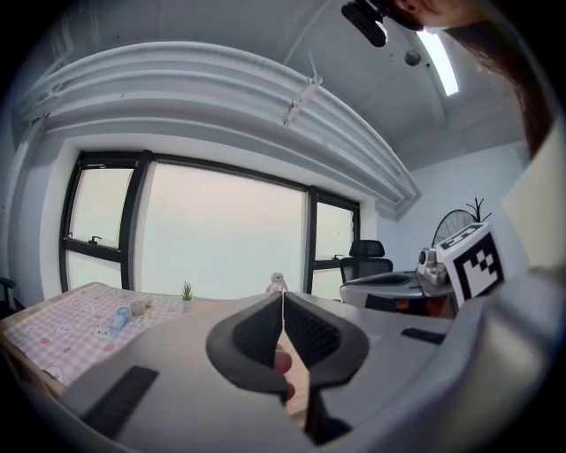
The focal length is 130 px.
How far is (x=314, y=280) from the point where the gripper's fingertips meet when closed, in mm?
1505

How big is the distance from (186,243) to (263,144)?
1039mm

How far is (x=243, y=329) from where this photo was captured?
0.197 feet

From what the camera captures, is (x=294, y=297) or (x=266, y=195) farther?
(x=266, y=195)

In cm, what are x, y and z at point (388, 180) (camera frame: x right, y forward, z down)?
(151.3, 156.4, -64.3)

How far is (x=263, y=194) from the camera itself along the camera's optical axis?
51.76 inches

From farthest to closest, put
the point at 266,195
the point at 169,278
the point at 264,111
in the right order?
1. the point at 266,195
2. the point at 169,278
3. the point at 264,111

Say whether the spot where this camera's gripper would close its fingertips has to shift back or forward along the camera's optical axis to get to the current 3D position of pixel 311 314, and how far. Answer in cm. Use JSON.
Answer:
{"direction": "back", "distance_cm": 3.8}

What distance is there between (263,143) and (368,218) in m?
1.687

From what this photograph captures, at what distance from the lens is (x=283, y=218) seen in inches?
54.79

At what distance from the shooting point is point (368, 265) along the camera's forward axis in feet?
3.744

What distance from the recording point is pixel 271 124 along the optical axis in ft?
3.019

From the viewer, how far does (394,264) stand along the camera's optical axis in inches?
80.04

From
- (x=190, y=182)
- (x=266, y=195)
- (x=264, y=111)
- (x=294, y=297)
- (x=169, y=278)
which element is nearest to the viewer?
(x=294, y=297)

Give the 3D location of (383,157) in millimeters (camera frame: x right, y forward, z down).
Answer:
(1112, 1178, -753)

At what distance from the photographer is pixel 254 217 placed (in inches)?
49.36

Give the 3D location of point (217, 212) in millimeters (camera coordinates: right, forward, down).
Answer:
(-579, 1106, -115)

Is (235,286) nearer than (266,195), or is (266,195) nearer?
(235,286)

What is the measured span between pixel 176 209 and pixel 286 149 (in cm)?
108.2

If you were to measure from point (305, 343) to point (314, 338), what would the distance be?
1.5 cm

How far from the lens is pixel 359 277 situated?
3.714 ft

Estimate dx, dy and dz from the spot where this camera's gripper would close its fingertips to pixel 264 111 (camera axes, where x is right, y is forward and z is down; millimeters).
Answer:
(-133, 654, -852)

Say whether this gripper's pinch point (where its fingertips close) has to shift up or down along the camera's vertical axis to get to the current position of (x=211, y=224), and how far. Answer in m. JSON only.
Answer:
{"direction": "up", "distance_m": 0.067}

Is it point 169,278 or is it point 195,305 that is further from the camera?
point 169,278

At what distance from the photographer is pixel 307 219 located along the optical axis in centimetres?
145.8

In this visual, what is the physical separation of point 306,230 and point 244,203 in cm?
70.9

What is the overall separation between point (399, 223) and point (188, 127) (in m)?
3.302
